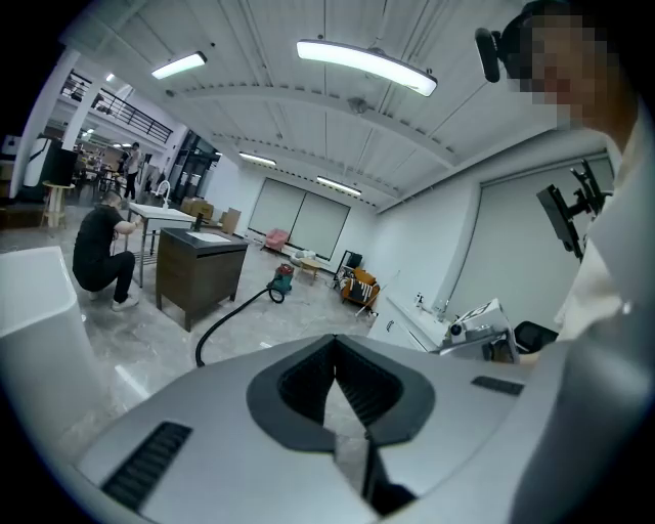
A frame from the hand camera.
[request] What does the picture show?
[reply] A wide-angle view past a grey gripper shows a bright white room with a desk, a vacuum cleaner with a black hose, a person crouching at a table on the left and another person close by on the right.
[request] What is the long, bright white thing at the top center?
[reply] A ceiling light.
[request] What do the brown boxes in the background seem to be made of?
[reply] They seem to be made of cardboard.
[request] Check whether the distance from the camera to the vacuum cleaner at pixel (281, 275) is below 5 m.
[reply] Yes.
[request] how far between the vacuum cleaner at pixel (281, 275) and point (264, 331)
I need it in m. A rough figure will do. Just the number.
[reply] 1.1
